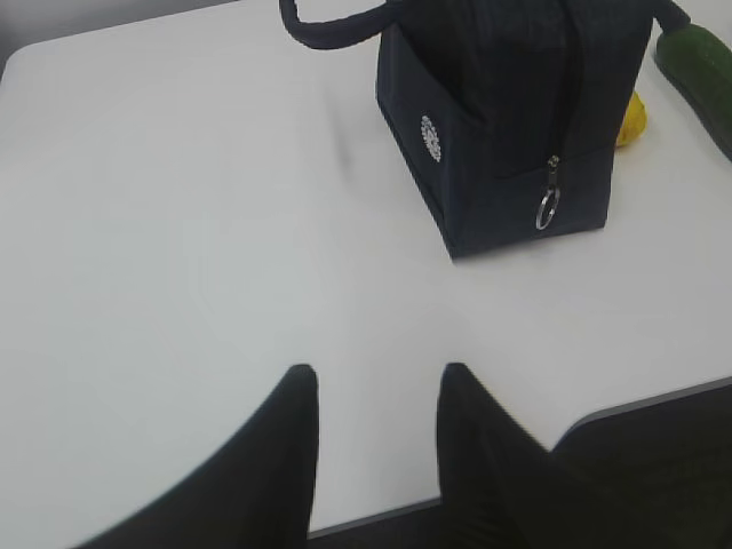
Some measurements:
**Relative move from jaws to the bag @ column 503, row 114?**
right: 7.4 cm, up: 3.6 cm and forward: 23.0 cm

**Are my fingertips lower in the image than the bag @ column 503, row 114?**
yes

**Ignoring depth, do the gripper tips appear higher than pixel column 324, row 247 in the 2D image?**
no

